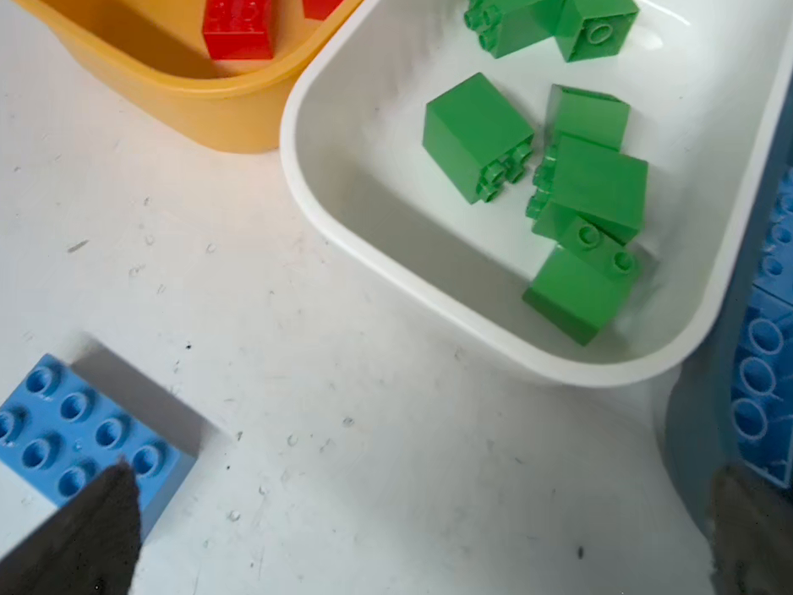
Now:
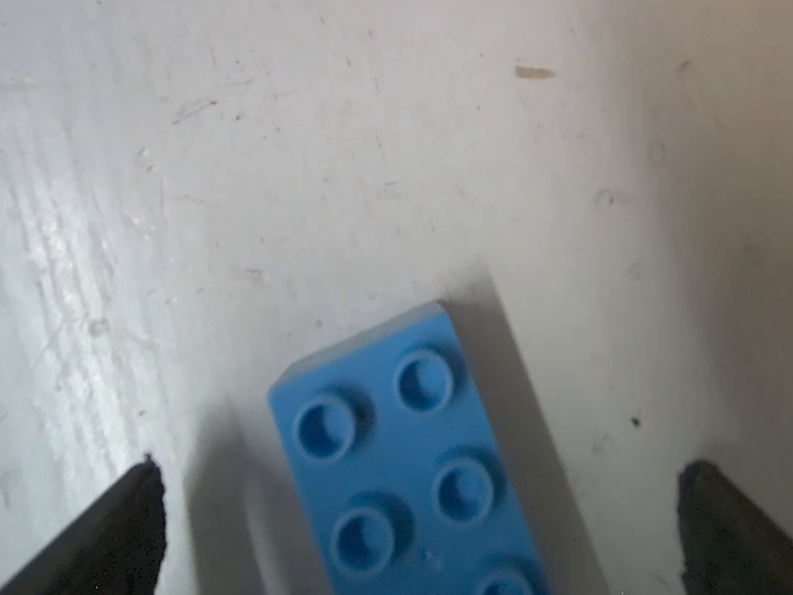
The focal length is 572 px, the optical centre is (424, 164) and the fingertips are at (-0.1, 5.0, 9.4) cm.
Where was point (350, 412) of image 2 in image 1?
[13, 415]
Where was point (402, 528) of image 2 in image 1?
[54, 440]
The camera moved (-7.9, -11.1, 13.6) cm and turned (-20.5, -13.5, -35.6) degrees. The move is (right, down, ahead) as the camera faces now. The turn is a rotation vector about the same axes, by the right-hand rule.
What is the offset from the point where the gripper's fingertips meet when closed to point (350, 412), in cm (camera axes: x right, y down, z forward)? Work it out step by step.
Match in image 1: (13, 415)
Lens distortion: small
Without the rotation = (13, 415) rotated by (20.5, 13.5, 35.6) degrees = (189, -12)
Disparity in y = -12 − 412 = -424 px
Pixels from centre = -12 − 164 = -176 px
Depth = (focal length × move down − pixels from centre × move ahead) / disparity = (572 × (-11.1) − (-176) × 13.6) / (-424) = (-6349.2 − (-2393.6)) / (-424) = -3955.6 / (-424) = 9.3 cm
Right of the camera ≈ -1.2 cm
Down from the camera ≈ 3.8 cm
Offset = (right, down, depth) − fingertips = (-1.2, 3.8, 9.3) − (-0.1, 5.0, 9.4) = (-1.1, -1.2, -0.1) cm
Is that point where the fingertips would close? maybe
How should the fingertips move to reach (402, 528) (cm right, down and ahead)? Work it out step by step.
Match in image 1: (54, 440)
Lens distortion: small
Without the rotation = (54, 440) rotated by (20.5, 13.5, 35.6) degrees = (208, 27)
Disparity in y = 27 − 528 = -501 px
Pixels from centre = 27 − 164 = -137 px
Depth = (focal length × move down − pixels from centre × move ahead) / disparity = (572 × (-11.1) − (-137) × 13.6) / (-501) = (-6349.2 − (-1863.2)) / (-501) = -4486 / (-501) = 9.0 cm
Right of the camera ≈ -0.3 cm
Down from the camera ≈ 5.4 cm
Offset = (right, down, depth) − fingertips = (-0.3, 5.4, 9.0) − (-0.1, 5.0, 9.4) = (-0.2, 0.4, -0.4) cm
Is that point where the fingertips would close? yes
